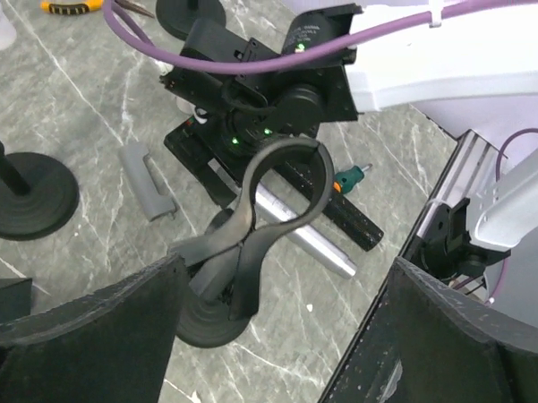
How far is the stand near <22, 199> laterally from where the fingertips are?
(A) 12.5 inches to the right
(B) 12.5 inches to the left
(B)
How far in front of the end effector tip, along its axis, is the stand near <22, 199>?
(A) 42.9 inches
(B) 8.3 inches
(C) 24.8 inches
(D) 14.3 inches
(B)
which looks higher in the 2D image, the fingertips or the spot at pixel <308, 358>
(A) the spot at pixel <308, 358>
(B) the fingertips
(B)
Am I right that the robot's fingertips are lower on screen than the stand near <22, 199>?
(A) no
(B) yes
(B)
